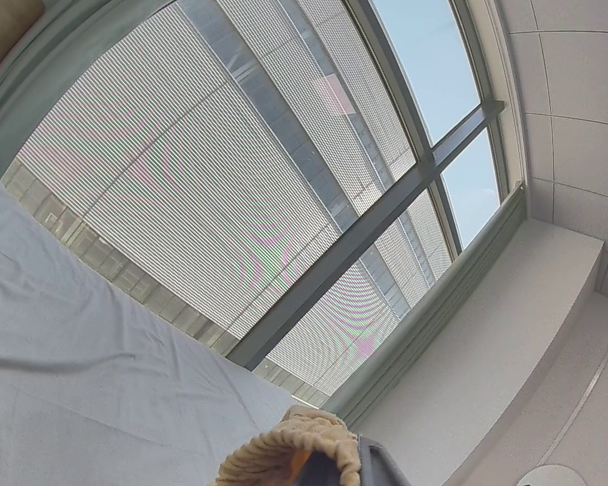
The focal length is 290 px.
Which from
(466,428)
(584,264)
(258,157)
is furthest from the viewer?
(584,264)

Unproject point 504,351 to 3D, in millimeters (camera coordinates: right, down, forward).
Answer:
(1447, 756, 1686)

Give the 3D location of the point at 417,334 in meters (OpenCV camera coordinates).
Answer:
(0.816, 0.648, 1.904)

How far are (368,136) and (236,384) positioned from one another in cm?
142.3

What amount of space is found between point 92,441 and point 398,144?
1882 mm

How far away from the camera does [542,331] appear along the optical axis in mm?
1621

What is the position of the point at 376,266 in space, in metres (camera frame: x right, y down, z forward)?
(0.445, 0.144, 1.756)

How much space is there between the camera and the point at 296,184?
143.3 cm

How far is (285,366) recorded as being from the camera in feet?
5.245

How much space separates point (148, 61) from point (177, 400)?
117.2 cm

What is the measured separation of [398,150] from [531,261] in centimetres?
159.0

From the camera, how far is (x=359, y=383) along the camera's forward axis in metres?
1.724

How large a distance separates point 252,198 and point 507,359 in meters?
1.981

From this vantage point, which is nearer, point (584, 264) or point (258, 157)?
point (258, 157)

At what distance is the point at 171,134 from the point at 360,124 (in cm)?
94.6

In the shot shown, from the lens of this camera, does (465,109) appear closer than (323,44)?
No

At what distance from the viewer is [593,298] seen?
2.041 meters

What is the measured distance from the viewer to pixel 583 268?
1.729 m

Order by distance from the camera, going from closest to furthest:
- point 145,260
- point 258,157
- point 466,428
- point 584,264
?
1. point 145,260
2. point 258,157
3. point 466,428
4. point 584,264

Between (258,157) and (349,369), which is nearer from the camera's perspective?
(258,157)

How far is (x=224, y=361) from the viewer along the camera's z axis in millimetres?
1247

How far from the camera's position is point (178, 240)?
121.3 centimetres

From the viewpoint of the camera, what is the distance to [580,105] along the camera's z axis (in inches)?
52.05
